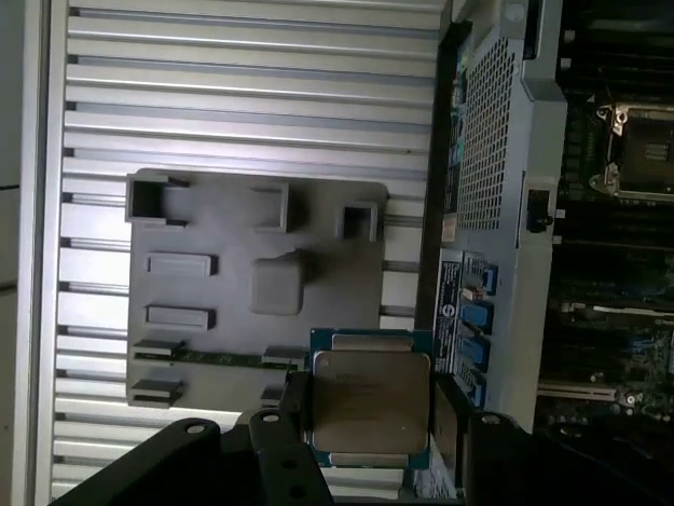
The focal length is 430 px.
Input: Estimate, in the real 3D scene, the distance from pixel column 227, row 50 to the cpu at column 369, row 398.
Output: 0.327m.
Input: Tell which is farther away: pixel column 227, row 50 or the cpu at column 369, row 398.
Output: Pixel column 227, row 50.
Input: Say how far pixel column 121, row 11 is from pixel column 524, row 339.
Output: 0.406m.
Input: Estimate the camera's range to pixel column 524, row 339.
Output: 0.198m.
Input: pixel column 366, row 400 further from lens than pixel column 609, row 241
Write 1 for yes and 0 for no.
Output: 0
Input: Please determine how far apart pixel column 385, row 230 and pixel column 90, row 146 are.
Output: 0.269m.
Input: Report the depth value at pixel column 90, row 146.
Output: 0.372m.
